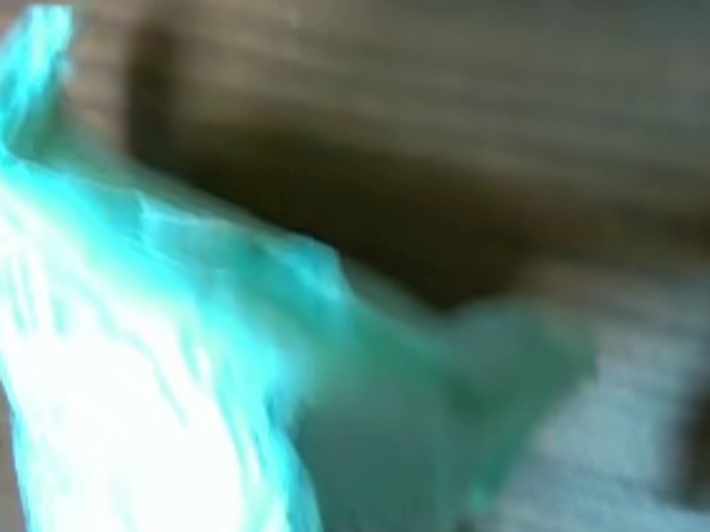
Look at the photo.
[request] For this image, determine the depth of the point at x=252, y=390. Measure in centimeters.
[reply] ~9.4 centimeters
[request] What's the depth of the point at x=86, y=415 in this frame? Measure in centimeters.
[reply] ~11.4 centimeters
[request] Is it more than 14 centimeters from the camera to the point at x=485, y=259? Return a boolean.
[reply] False
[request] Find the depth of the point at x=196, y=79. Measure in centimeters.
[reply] ~11.2 centimeters
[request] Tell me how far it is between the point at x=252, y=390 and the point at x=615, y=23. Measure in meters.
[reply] ~0.056 meters
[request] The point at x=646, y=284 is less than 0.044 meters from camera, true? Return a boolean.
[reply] False
